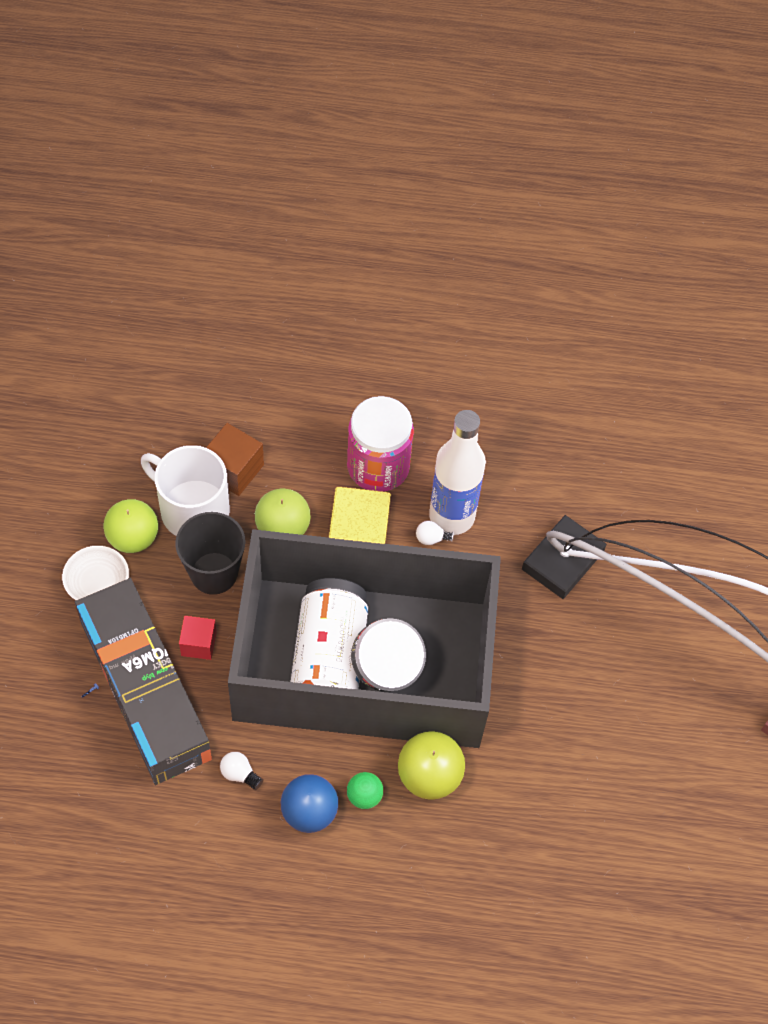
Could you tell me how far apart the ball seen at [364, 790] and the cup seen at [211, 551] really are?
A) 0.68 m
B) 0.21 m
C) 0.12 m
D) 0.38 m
D

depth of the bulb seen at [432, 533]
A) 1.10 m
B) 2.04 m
B

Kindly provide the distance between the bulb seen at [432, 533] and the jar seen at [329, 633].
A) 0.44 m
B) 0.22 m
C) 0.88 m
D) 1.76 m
B

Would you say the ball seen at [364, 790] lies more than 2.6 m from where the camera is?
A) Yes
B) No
B

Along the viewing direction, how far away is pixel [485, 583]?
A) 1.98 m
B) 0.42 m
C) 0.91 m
A

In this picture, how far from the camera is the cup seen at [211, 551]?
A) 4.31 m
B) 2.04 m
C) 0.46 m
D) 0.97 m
B

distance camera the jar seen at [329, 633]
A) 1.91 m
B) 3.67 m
A

